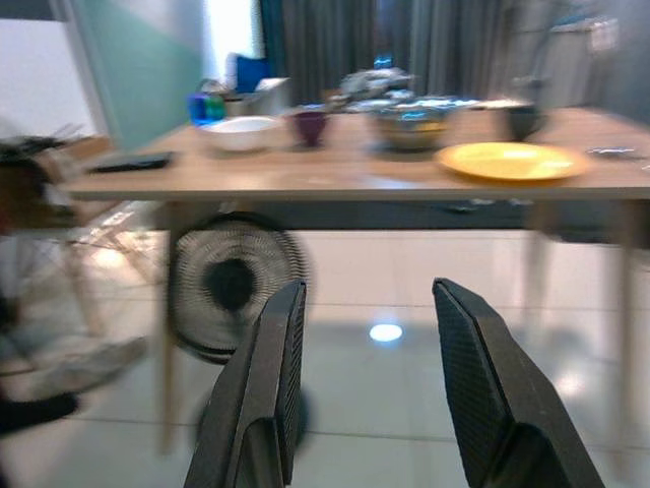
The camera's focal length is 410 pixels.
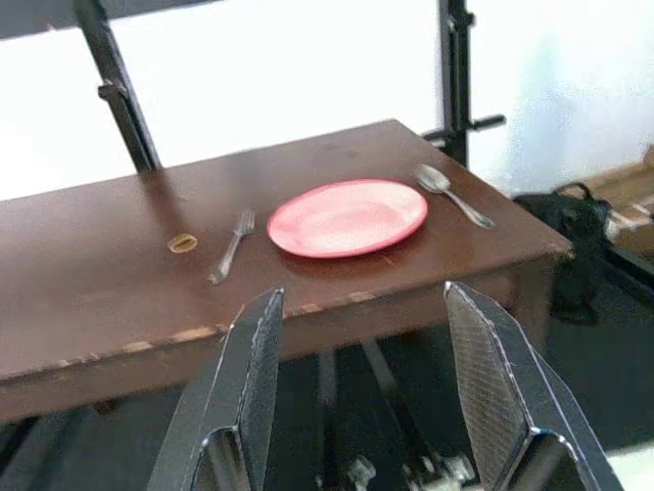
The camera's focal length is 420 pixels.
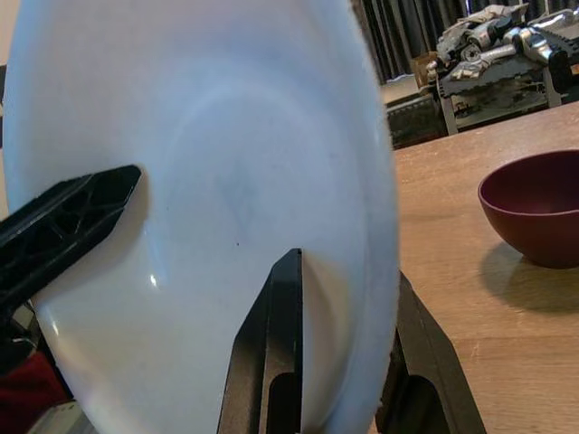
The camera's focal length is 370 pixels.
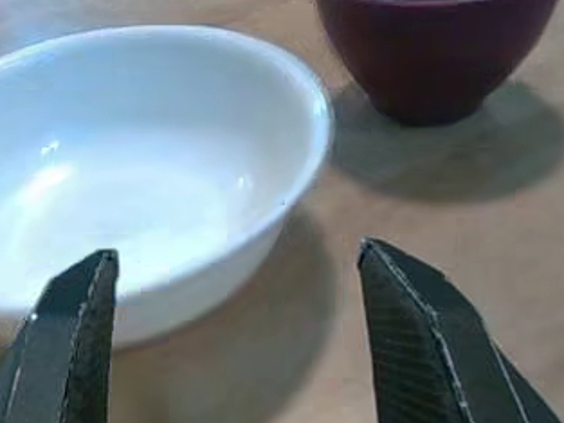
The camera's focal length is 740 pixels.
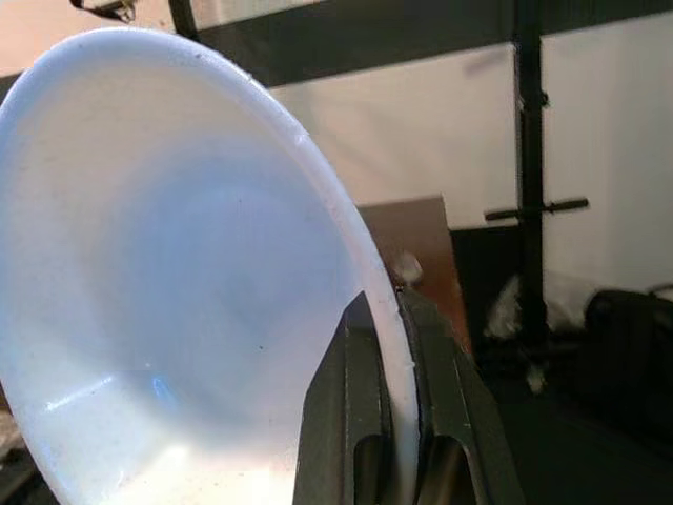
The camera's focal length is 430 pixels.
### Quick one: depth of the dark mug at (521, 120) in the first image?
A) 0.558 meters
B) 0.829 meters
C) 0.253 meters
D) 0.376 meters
B) 0.829 meters

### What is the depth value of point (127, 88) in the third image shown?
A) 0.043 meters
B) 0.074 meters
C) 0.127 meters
C) 0.127 meters

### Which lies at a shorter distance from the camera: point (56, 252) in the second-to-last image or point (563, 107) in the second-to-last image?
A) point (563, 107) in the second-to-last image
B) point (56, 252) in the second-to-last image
B) point (56, 252) in the second-to-last image

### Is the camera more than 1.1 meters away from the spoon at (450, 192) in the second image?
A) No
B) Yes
A) No

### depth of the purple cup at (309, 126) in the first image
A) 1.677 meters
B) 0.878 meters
B) 0.878 meters

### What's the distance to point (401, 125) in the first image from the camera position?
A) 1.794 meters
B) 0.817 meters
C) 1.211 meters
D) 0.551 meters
B) 0.817 meters

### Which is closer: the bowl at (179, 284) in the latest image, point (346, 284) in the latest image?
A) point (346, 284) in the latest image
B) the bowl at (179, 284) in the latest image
A) point (346, 284) in the latest image

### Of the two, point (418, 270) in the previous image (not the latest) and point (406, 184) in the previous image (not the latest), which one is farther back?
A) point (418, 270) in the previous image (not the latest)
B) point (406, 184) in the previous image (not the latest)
B) point (406, 184) in the previous image (not the latest)

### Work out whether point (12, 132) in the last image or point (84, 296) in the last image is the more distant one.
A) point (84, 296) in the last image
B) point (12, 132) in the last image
A) point (84, 296) in the last image

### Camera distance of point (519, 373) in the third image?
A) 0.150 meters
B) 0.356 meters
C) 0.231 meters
C) 0.231 meters

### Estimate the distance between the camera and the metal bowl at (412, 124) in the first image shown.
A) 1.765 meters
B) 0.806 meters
B) 0.806 meters

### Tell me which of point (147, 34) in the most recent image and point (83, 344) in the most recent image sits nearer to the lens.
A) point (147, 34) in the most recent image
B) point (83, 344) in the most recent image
A) point (147, 34) in the most recent image

